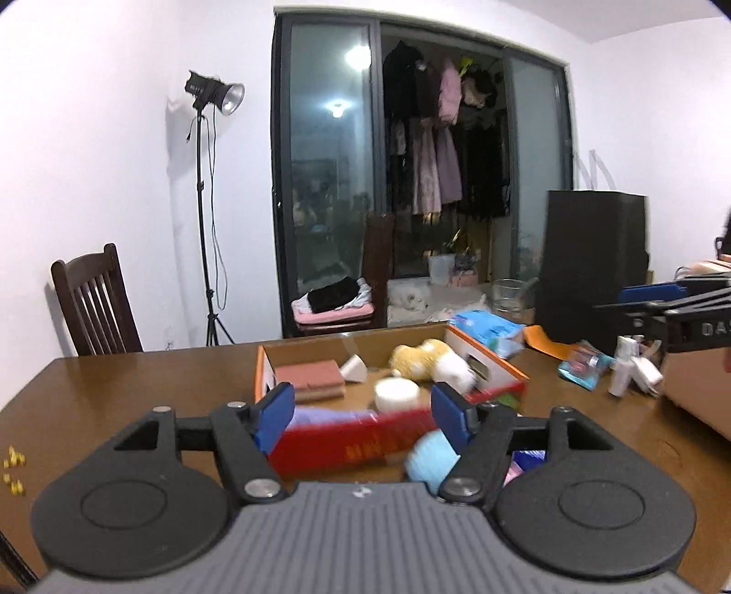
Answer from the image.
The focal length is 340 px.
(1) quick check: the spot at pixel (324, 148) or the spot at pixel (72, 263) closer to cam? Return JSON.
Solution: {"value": "spot at pixel (72, 263)"}
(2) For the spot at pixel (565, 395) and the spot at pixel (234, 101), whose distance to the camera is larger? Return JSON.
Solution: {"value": "spot at pixel (234, 101)"}
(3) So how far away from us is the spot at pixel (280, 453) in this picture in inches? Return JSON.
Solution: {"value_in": 12.7}
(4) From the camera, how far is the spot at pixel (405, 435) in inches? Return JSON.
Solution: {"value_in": 14.0}
